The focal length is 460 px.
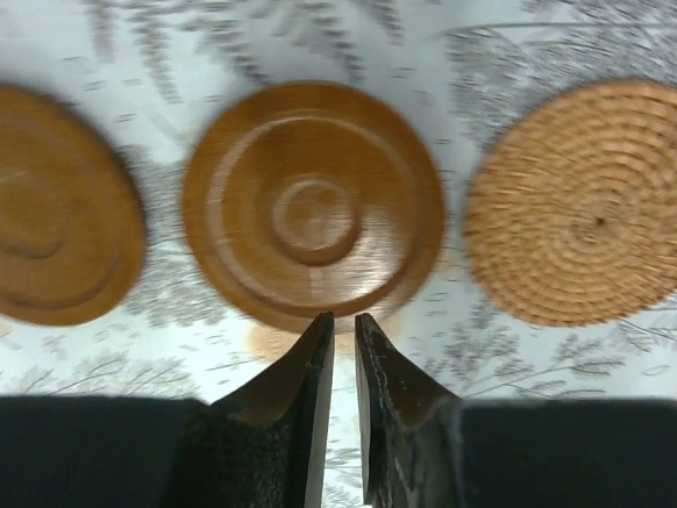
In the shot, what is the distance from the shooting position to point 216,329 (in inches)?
8.89

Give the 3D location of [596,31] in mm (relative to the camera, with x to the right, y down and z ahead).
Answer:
(90, -78, 158)

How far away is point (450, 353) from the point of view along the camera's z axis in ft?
0.73

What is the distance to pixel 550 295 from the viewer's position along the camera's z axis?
19.9cm

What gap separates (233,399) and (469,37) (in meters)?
0.15

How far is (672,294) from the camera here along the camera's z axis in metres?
0.20

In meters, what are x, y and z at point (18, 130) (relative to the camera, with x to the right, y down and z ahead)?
(-0.124, -0.048, 0.177)

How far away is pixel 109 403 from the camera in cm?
3.4

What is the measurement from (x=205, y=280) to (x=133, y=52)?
9.8 cm

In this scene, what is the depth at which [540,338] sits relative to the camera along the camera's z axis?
0.22 metres

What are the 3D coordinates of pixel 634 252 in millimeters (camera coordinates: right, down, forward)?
(125, 0, 188)

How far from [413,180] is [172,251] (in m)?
0.11

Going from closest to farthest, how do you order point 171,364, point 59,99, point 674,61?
point 674,61
point 59,99
point 171,364

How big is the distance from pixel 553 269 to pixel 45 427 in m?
0.20

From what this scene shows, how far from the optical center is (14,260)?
206mm

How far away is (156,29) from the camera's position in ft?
0.55

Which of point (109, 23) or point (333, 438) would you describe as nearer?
point (109, 23)

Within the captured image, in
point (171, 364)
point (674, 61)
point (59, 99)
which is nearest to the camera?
point (674, 61)

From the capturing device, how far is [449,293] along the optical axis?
0.683 feet

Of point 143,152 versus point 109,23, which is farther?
point 143,152

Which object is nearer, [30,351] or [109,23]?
[109,23]

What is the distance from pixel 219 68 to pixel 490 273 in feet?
0.45

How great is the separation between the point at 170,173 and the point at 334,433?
0.16 m
